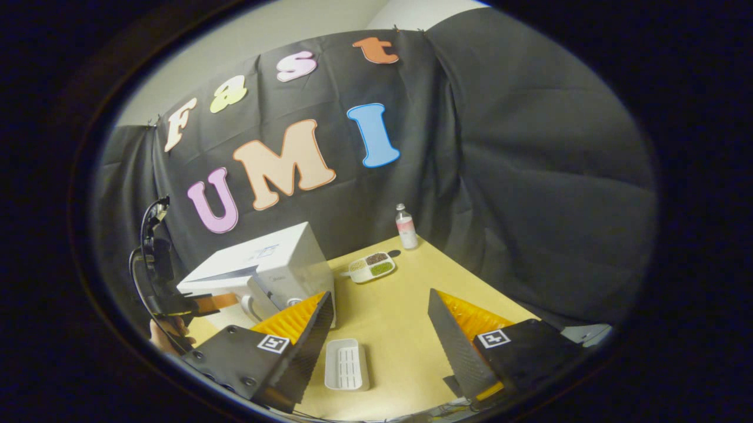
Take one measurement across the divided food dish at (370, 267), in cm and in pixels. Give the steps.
Actual size ≈ 16.4 cm
Edges: (349, 276), (392, 259)
Size in pixels = √((392 − 349)² + (276 − 259)²) = 46 px
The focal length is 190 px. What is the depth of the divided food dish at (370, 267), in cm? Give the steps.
Depth = focal length × actual size ÷ size in pixels = 190 × 16.4 ÷ 46 = 67.7 cm
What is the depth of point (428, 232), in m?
0.874
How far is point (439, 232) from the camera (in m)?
0.898
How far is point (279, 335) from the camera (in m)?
0.074
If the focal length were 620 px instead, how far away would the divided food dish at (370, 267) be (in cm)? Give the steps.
Depth = focal length × actual size ÷ size in pixels = 620 × 16.4 ÷ 46 = 221.0 cm
